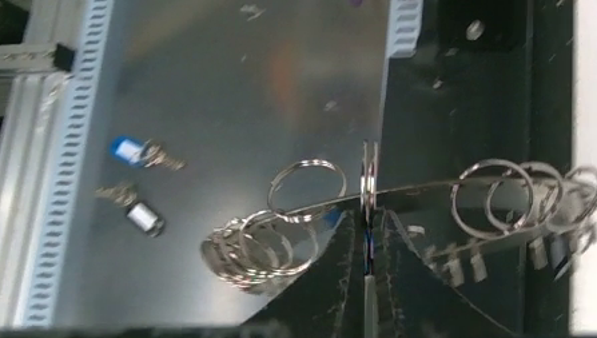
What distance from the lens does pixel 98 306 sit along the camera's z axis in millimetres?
608

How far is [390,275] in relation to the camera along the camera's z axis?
0.10m

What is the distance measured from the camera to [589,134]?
43.5 centimetres

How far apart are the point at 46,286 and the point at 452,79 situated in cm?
46.7

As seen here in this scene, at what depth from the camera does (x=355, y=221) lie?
13.0 cm

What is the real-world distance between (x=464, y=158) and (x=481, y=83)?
6.8 cm

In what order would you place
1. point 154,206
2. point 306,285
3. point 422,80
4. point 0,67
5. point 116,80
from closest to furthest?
point 306,285 → point 422,80 → point 154,206 → point 116,80 → point 0,67

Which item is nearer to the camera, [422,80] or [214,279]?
[422,80]

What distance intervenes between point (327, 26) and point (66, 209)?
1.118 ft

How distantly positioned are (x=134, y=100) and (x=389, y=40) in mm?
286

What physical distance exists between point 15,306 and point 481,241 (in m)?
0.49

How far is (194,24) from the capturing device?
2.056ft

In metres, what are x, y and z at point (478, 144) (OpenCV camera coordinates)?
(0.153, -0.020, 0.473)

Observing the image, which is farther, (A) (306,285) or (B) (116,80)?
(B) (116,80)

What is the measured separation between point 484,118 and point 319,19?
192mm

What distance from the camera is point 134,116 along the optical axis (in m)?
0.64

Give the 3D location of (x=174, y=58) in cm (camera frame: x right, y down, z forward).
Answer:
(-12.9, -11.8, 62.9)

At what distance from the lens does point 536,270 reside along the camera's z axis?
435mm

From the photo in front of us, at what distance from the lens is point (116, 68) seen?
661 mm

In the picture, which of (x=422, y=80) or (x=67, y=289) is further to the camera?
(x=67, y=289)

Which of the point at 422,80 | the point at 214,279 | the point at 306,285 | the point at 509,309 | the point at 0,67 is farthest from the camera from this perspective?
the point at 0,67

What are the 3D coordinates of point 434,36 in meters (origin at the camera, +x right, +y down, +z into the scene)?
(0.123, -0.119, 0.504)

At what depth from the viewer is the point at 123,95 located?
648 mm
